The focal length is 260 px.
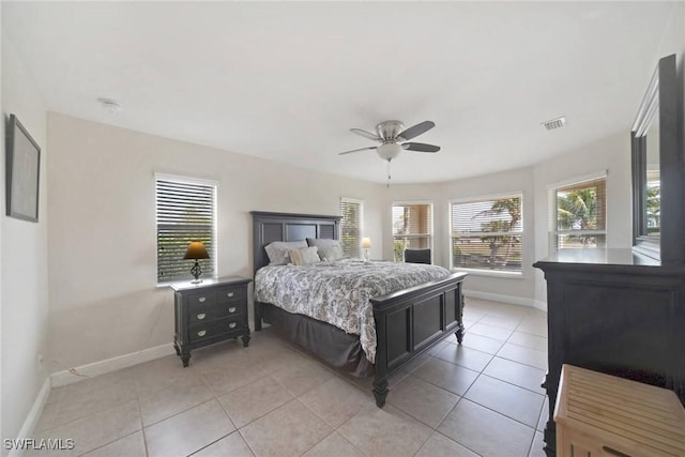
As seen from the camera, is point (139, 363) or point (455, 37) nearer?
point (455, 37)

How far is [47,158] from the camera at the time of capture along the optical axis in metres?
2.41

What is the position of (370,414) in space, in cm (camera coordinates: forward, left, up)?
(196, -22, -142)

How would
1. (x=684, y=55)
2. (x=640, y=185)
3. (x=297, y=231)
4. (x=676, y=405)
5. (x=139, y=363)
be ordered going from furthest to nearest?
(x=297, y=231)
(x=139, y=363)
(x=640, y=185)
(x=684, y=55)
(x=676, y=405)

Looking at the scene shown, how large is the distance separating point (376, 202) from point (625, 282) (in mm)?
4793

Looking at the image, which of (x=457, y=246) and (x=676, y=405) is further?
(x=457, y=246)

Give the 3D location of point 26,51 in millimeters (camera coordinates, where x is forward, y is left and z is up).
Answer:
(1664, 2051, 1145)

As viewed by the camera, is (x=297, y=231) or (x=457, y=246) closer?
(x=297, y=231)

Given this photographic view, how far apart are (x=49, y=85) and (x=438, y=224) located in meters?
6.04

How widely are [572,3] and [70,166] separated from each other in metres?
4.10

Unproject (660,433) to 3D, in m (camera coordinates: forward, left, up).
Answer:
(0.91, -1.12, -0.73)

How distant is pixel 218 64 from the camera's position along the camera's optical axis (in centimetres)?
180

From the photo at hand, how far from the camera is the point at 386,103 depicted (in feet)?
7.56

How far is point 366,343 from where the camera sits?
2113 millimetres

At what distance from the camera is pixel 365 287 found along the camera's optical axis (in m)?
2.25

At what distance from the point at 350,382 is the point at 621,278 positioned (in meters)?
2.10

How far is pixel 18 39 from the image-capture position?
5.10 ft

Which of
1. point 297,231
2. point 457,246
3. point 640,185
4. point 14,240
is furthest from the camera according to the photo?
point 457,246

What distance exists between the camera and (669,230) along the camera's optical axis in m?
1.25

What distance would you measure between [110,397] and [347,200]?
4208 mm

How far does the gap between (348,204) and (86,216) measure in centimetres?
389

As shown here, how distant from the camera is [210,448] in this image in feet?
5.47

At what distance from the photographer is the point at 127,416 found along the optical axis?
6.48ft
